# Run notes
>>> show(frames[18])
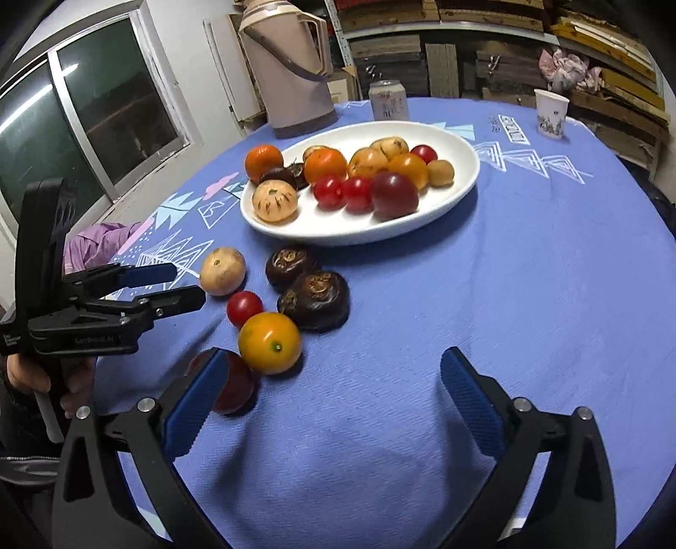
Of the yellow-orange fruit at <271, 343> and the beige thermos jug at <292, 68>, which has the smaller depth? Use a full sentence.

Of the beige thermos jug at <292, 68> and the yellow-orange fruit at <271, 343>, the one nearer the lens is the yellow-orange fruit.

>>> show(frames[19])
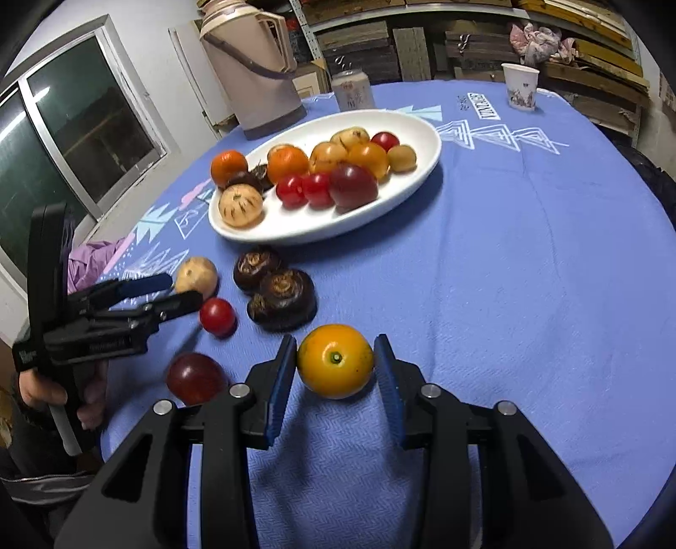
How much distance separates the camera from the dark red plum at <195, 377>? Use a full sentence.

The z-distance from the camera to the dark red plum at <195, 377> is 12.6 cm.

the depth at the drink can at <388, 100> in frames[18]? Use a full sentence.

Seen from the camera, the drink can at <388, 100> in frames[18] lies at a depth of 35.2 cm.

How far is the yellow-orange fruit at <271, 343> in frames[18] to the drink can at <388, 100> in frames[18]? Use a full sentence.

The straight-line distance between the yellow-orange fruit at <271, 343> in frames[18] and the drink can at <388, 100> in frames[18] is 41.5 cm.

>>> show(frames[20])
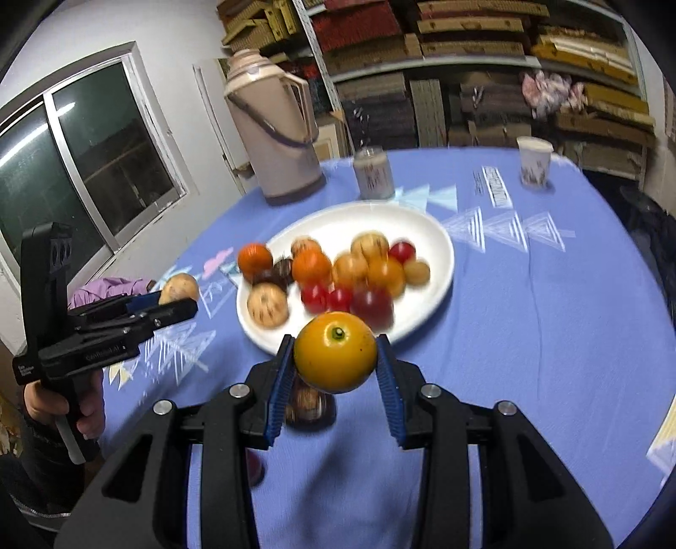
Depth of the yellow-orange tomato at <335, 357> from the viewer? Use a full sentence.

The yellow-orange tomato at <335, 357> has a depth from the camera of 10.1 cm.

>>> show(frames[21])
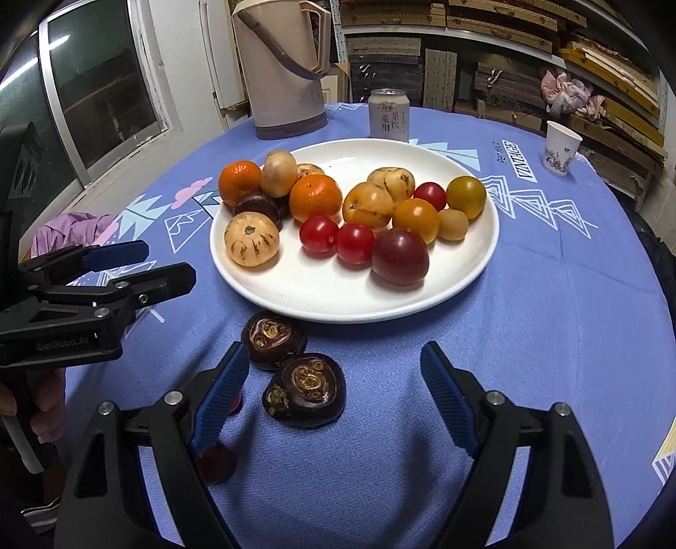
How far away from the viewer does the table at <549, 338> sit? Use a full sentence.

The table at <549, 338> appears at a camera distance of 14.0 cm.

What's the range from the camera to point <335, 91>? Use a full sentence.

Point <335, 91> is at a depth of 111.2 cm.

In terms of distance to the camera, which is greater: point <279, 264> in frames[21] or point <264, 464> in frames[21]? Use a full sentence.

Of point <279, 264> in frames[21] and point <264, 464> in frames[21], the one with the larger depth is point <279, 264> in frames[21].

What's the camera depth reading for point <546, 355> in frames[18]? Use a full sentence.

In camera coordinates, point <546, 355> in frames[18] has a depth of 10.9 cm.

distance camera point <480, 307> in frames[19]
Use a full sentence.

From the lens, point <480, 307> in frames[19] is about 13.7 cm away.

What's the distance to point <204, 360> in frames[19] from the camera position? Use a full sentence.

The distance between the camera and point <204, 360> in frames[19] comes out to 13.8 cm.

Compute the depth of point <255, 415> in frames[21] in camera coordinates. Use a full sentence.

The depth of point <255, 415> in frames[21] is 13.8 cm.

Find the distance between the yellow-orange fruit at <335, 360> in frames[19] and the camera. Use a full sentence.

Seen from the camera, the yellow-orange fruit at <335, 360> in frames[19] lies at a depth of 10.5 cm.

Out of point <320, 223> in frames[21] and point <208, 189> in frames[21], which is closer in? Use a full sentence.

Comparing point <320, 223> in frames[21] with point <208, 189> in frames[21], the nearer to the camera is point <320, 223> in frames[21].

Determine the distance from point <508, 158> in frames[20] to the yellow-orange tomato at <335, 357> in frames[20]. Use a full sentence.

A string stretched from point <508, 158> in frames[20] to the yellow-orange tomato at <335, 357> in frames[20] would measure 63.1 cm.

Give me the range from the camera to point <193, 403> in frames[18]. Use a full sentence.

Relative to the camera, point <193, 403> in frames[18] sits at a depth of 7.5 cm.

